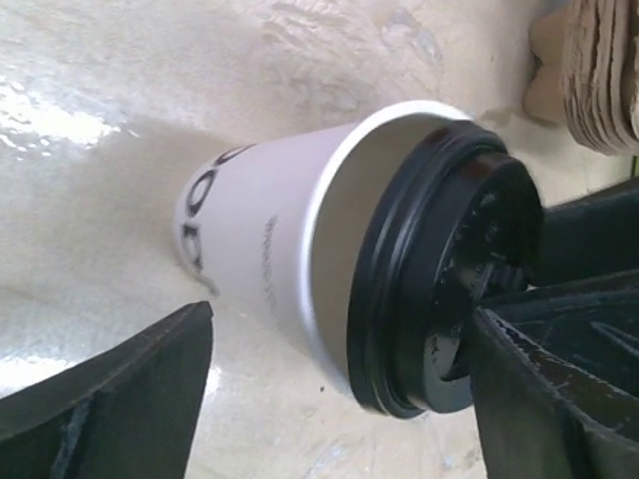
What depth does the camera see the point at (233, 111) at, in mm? ~243 millimetres
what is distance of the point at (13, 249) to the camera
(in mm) ~201 millimetres
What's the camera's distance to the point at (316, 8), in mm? ~261 millimetres
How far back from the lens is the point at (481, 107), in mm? ~338 millimetres
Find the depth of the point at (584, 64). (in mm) ~303 millimetres
